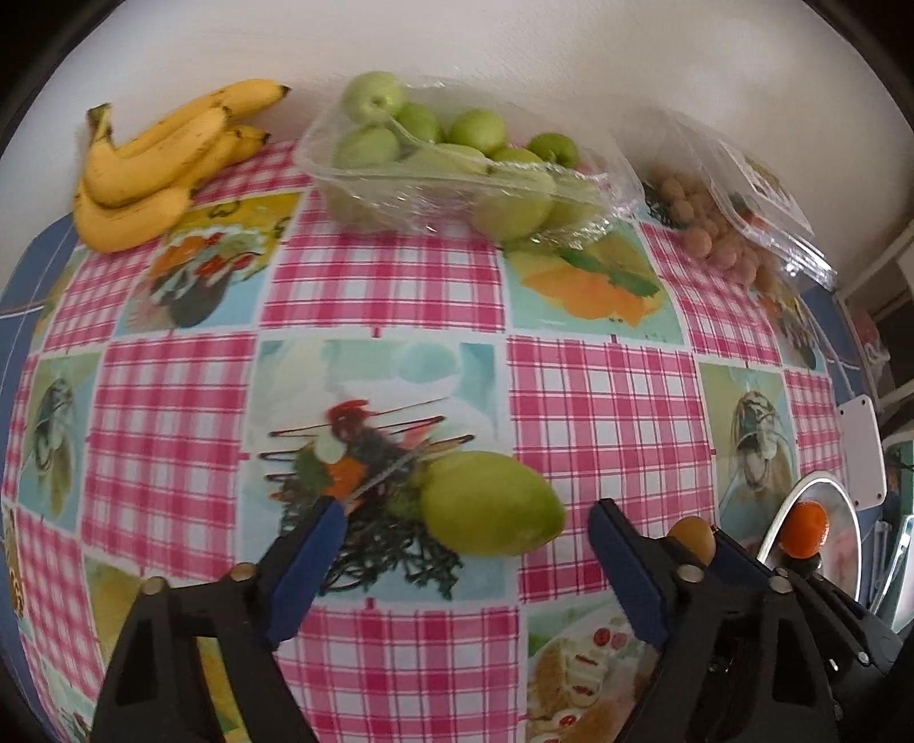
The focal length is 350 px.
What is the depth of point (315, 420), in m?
0.14
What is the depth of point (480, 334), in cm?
16.8
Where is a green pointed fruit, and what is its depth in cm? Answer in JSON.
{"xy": [480, 130], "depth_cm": 18.4}
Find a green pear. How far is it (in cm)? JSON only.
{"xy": [515, 212], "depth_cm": 16.4}
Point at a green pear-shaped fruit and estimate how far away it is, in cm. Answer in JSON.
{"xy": [486, 504], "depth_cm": 11.2}
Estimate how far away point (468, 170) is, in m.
0.14
